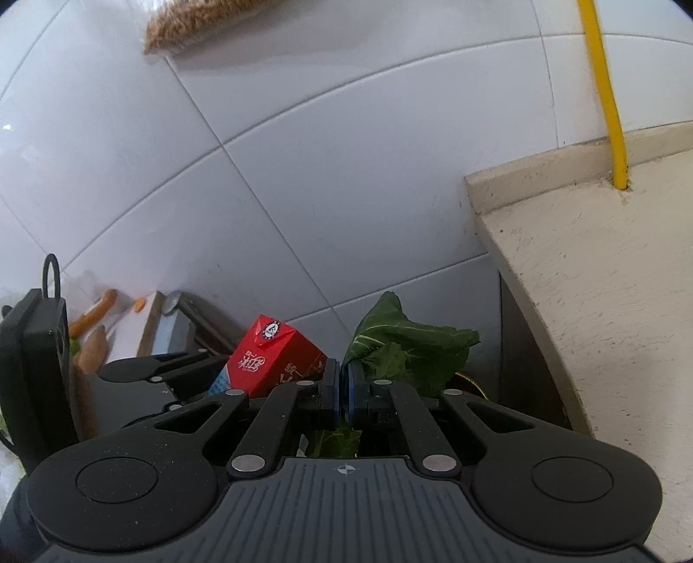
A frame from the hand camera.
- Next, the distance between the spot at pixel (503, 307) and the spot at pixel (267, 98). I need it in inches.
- 16.0 inches.
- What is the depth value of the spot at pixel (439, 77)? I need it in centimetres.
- 22.9 centimetres.
